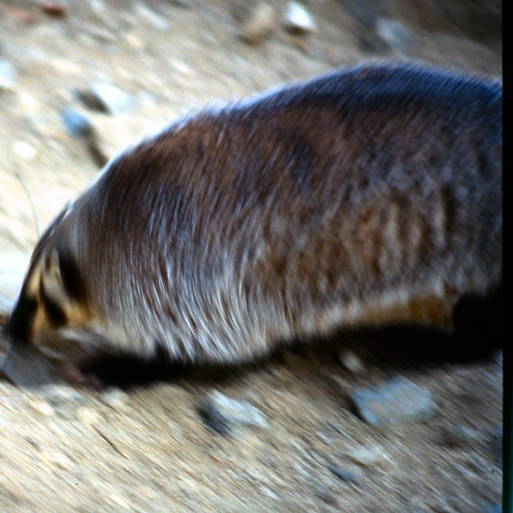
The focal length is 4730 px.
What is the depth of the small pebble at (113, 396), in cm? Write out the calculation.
Opposite edges: (101, 391), (124, 405)
Real size ≈ 2.6 cm
Size in pixels = √((124 − 101)² + (405 − 391)²) = 27 px
Depth = focal length × real size ÷ size in pixels = 4730 × 2.6 ÷ 27 = 455.5 cm
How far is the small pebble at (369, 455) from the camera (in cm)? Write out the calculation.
Opposite edges: (347, 453), (387, 458)
Real size ≈ 3.7 cm
Size in pixels = √((387 − 347)² + (458 − 453)²) = 40 px
Depth = focal length × real size ÷ size in pixels = 4730 × 3.7 ÷ 40 = 437.5 cm
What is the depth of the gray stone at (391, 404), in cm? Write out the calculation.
Opposite edges: (357, 413), (431, 392)
Real size ≈ 7.2 cm
Size in pixels = √((431 − 357)² + (413 − 392)²) = 77 px
Depth = focal length × real size ÷ size in pixels = 4730 × 7.2 ÷ 77 = 442.3 cm
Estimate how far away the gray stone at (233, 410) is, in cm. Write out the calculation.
Opposite edges: (198, 403), (267, 427)
Real size ≈ 6.8 cm
Size in pixels = √((267 − 198)² + (427 − 403)²) = 73 px
Depth = focal length × real size ÷ size in pixels = 4730 × 6.8 ÷ 73 = 440.6 cm
